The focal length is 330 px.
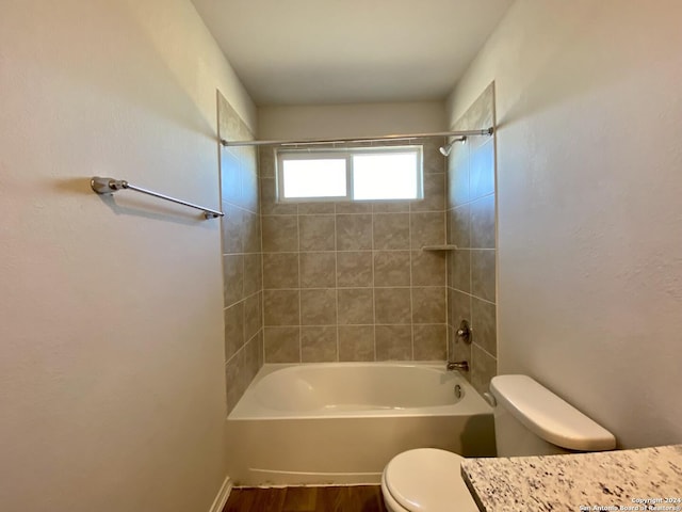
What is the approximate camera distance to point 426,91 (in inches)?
92.2

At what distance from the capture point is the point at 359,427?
1772 millimetres

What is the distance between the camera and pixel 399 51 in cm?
186

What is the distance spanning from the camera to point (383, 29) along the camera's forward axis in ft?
5.44

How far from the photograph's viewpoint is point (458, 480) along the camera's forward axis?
4.04 ft

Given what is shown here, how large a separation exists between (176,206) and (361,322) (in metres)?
1.68

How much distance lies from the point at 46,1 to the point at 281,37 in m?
1.18

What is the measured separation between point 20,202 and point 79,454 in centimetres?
61

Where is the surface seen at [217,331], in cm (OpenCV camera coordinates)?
(-62, 38, 168)

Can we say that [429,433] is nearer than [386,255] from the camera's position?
Yes

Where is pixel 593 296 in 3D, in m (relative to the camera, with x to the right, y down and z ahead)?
(0.77, 0.12, 1.01)

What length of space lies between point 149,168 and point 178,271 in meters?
0.40

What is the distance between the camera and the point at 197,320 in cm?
145

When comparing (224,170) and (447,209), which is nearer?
(224,170)

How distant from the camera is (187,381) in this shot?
1352mm

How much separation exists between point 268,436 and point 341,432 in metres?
0.40

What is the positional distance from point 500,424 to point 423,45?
1886 millimetres

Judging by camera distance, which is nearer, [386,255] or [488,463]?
[488,463]

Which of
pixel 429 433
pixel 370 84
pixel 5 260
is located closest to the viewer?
pixel 5 260

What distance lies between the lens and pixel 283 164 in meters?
2.65

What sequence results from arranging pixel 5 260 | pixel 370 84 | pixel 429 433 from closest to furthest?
pixel 5 260 < pixel 429 433 < pixel 370 84

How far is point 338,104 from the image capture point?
8.23ft

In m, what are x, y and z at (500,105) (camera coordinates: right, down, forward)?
(0.79, -0.75, 1.65)
